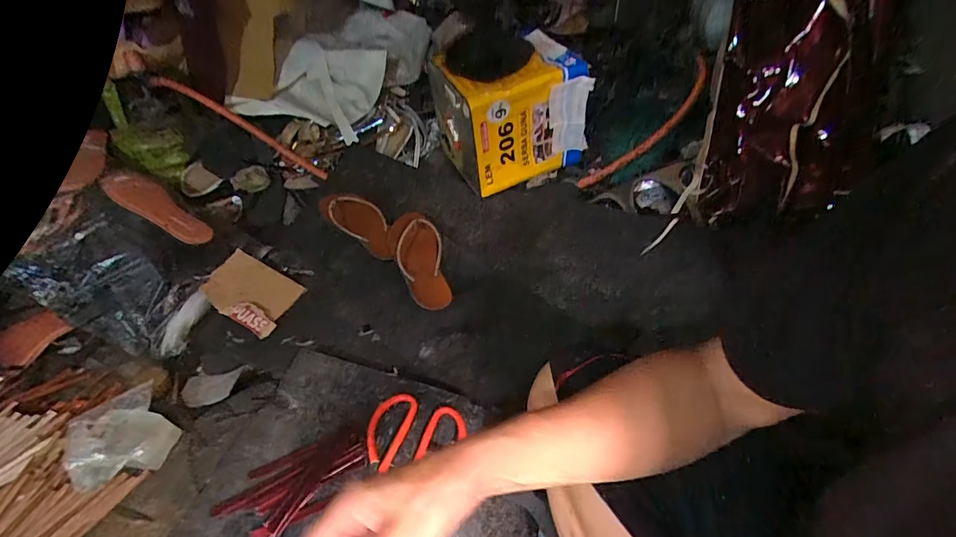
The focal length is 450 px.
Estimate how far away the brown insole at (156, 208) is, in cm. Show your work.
Edges: (104, 176), (211, 239)
True span: about 23.6 cm
Apparent span = sqrt((211 - 104)^2 + (239 - 176)^2) = 124 px
Distance = focal length * true span / apparent span = 450 * 23.6 / 124 = 85.6 cm
